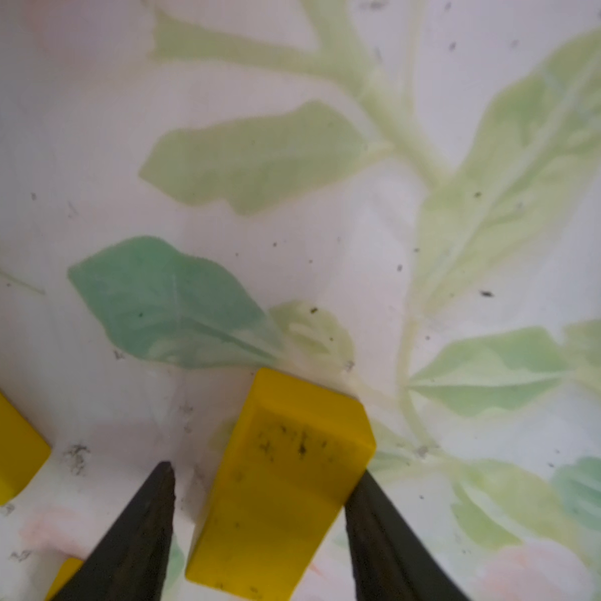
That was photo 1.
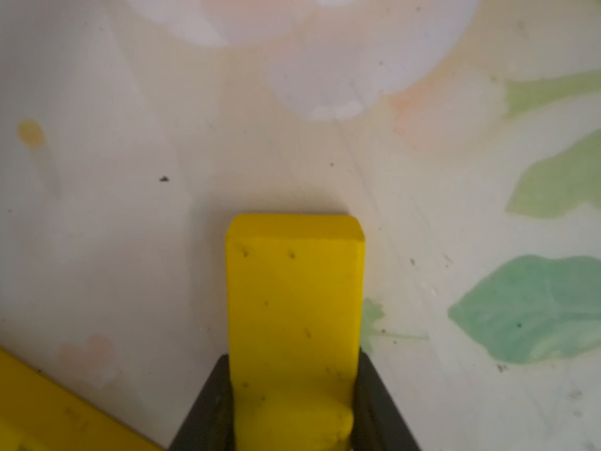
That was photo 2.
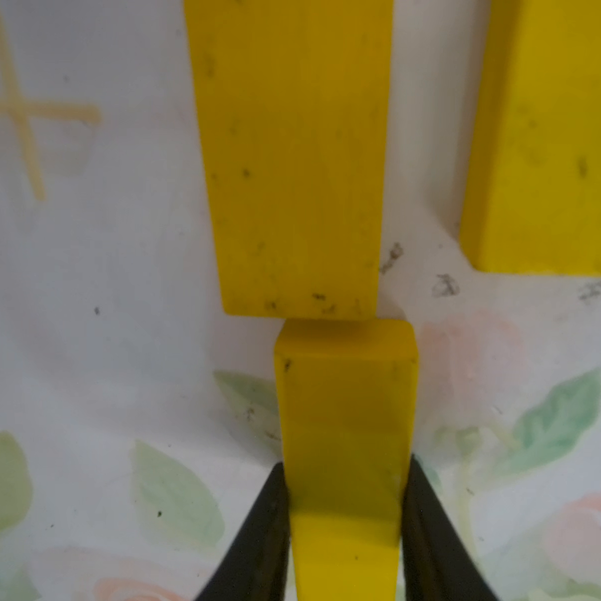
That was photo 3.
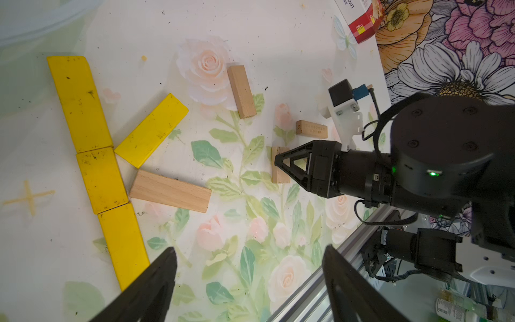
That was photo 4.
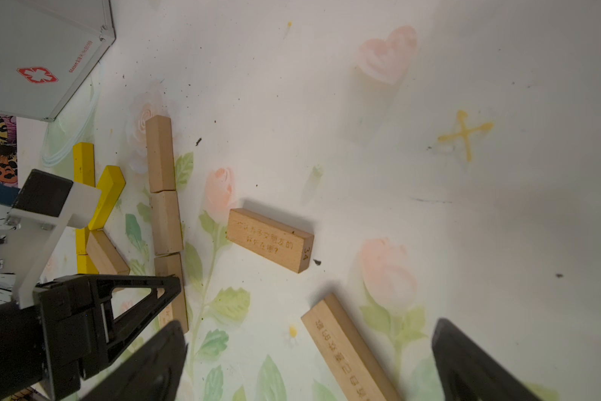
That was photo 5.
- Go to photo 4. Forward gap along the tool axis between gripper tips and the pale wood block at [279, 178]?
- Close to 20 cm.
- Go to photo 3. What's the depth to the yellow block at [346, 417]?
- Estimated at 7 cm.
